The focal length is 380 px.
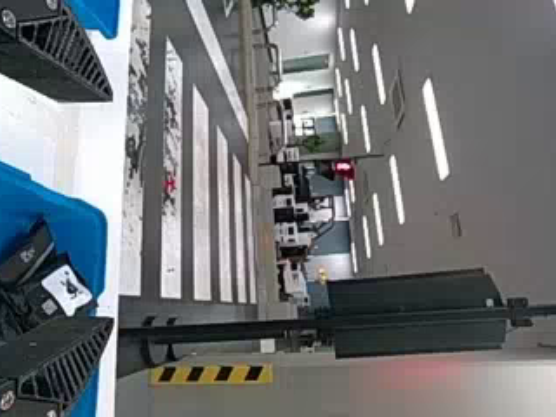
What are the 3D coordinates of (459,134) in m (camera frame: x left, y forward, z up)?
(-1.892, 4.084, 0.777)

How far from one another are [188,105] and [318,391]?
110.63 inches

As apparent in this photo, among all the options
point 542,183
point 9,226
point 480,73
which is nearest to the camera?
point 9,226

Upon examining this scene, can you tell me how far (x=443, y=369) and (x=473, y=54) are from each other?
2862mm

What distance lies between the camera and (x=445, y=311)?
5.229 feet

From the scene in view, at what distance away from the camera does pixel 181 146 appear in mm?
3400

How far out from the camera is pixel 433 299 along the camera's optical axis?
167.9cm

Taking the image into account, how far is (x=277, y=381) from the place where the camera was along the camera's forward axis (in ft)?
7.572

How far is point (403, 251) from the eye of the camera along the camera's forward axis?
682.7 cm

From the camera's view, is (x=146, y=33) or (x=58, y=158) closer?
(x=58, y=158)

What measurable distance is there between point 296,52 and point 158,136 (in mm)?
6254

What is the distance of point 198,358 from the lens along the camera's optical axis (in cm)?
265.6

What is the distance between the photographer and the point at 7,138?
46.9 centimetres

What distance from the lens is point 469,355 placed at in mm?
2444

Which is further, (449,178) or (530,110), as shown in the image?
(449,178)

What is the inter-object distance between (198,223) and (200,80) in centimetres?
168.3

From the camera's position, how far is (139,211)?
2.467 m

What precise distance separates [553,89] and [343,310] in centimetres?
211.9

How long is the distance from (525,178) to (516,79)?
2.463ft

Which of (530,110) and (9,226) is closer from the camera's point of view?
(9,226)

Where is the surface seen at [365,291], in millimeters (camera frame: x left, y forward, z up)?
(-392, 1742, -374)

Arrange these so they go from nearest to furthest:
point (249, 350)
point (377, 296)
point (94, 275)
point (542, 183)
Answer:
point (94, 275), point (377, 296), point (542, 183), point (249, 350)

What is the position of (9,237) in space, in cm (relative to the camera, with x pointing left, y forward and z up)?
(34.3, 45.4, -3.7)
